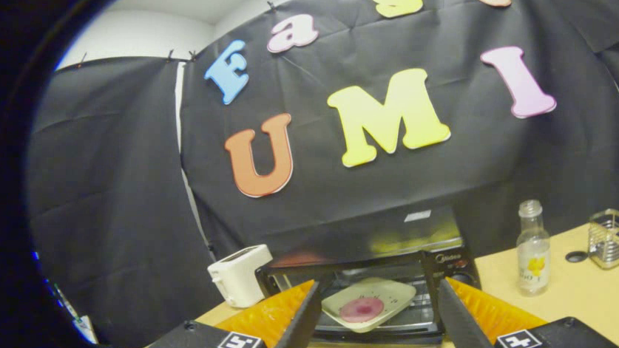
From the look of it, the spot at pixel (474,210) is 52.4 cm from the camera.
The distance between the lens and the oven at (373,282) is 39.3 cm.
From the viewpoint of this photo, the spot at pixel (288,38) is 86.7 cm away.
Along the optical axis, the spot at pixel (228,137) lies beyond the spot at pixel (367,337) by 72.2 cm.
From the look of it, the spot at pixel (291,316) is 10.1 cm from the camera.
